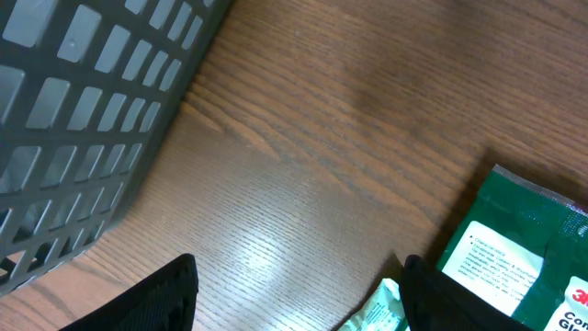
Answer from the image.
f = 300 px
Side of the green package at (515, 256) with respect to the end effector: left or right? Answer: Right
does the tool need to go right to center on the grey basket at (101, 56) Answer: No
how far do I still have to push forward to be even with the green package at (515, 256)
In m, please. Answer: 0.088 meters
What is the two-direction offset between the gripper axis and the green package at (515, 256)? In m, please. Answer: Right by 0.155 meters, down by 0.077 meters
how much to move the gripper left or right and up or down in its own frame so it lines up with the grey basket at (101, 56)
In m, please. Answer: Left by 0.102 meters, up by 0.055 meters
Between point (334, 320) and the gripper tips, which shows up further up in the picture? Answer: The gripper tips
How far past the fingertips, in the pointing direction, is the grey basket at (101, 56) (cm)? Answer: 9.4 centimeters
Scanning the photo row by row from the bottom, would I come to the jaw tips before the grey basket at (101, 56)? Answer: Yes
